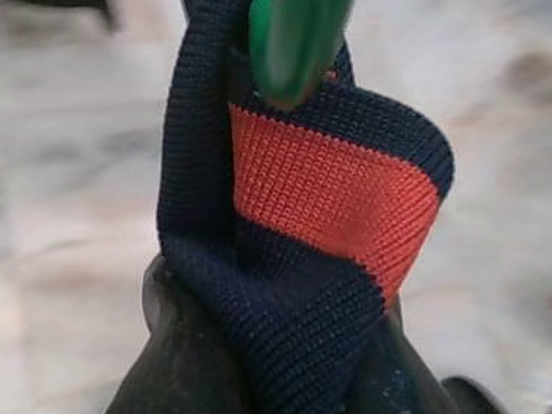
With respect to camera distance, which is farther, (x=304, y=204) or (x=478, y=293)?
(x=478, y=293)

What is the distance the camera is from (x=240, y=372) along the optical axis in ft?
0.200

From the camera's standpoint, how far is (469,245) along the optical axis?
0.837 metres

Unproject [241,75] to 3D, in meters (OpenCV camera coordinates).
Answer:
(-0.004, -0.016, 0.071)

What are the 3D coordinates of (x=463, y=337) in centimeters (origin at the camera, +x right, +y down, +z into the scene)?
(24.4, 17.0, 77.6)

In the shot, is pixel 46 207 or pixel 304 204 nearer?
pixel 304 204

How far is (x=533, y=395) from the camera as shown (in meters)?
0.743

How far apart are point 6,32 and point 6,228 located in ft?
1.081

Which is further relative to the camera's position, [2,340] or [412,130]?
[2,340]

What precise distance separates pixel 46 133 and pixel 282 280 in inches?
33.25

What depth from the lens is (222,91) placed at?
75 mm

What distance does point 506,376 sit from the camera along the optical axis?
0.754 m

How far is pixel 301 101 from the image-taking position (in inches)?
2.50

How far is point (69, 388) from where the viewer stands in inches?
27.95

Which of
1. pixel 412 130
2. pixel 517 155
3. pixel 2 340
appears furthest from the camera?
pixel 517 155

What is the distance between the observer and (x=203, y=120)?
0.077 m

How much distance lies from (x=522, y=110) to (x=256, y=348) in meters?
0.935

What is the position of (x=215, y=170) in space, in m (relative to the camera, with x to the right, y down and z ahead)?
(-0.008, -0.005, 0.079)

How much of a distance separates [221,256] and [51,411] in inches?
28.33

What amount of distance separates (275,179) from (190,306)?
0.75 inches

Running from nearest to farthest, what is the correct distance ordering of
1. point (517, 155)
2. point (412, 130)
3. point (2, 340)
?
point (412, 130) < point (2, 340) < point (517, 155)

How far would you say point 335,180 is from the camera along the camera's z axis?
0.068 m

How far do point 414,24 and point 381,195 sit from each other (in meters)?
0.944
